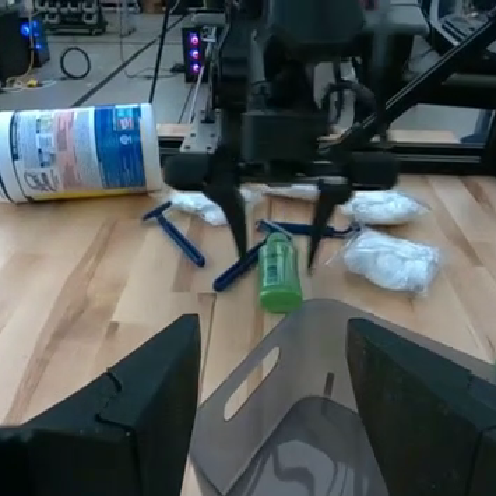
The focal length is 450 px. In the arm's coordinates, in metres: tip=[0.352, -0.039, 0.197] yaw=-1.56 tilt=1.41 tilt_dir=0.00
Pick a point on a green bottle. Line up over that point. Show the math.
Green bottle: pixel (277, 273)
Where the gripper would land: below the picture
Gap right in the picture: about 0.033 m
Gap up in the picture: about 0.256 m
Picture right, in the arm's axes = (cos(yaw), sin(yaw)) = (cos(-1.56), sin(-1.56)) = (0.011, -1.000)
Picture up, in the arm's axes = (-sin(yaw), cos(yaw)) = (1.000, 0.011)
Move = gap right * picture right + gap up * picture up = 0.033 * (0.011, -1.000) + 0.256 * (1.000, 0.011) = (0.256, -0.030) m
Target = tip + move = (0.352, -0.039) + (0.256, -0.030) = (0.608, -0.069) m
Distance to move = sqrt(0.256^2 + (-0.030)^2) = 0.258 m
Lined up before moving (within 0.02 m)? 0.258 >= 0.02, so no
